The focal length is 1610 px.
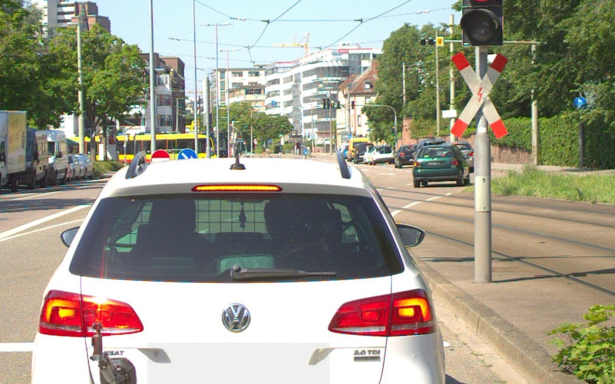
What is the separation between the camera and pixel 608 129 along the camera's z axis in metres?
68.8

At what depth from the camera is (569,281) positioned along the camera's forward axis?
625 inches

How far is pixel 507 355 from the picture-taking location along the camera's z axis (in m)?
11.6

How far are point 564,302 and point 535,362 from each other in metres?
3.39

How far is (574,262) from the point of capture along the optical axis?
18487 millimetres

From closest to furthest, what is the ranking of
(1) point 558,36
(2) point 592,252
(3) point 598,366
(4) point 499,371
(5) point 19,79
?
(3) point 598,366 < (4) point 499,371 < (2) point 592,252 < (1) point 558,36 < (5) point 19,79

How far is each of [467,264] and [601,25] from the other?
38.0 m

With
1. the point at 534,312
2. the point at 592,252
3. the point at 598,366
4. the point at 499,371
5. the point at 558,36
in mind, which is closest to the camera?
the point at 598,366

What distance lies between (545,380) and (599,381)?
0.76m

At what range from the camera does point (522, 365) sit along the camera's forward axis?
10952 mm

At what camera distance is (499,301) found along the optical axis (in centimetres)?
1391

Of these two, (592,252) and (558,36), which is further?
(558,36)

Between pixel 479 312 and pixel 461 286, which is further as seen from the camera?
pixel 461 286

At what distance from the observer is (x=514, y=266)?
710 inches

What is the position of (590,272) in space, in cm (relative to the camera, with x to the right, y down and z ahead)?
(298, 85, 1705)

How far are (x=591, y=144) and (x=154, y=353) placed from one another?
2657 inches

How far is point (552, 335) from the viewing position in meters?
11.5

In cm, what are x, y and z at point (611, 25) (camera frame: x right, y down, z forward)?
(1016, -555, 5405)

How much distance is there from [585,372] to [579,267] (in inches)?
329

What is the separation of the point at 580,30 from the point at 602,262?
3715 centimetres

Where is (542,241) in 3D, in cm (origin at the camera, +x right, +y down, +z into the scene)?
(324, 68, 2237)

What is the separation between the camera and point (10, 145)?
61.2m

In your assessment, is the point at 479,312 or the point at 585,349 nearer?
the point at 585,349
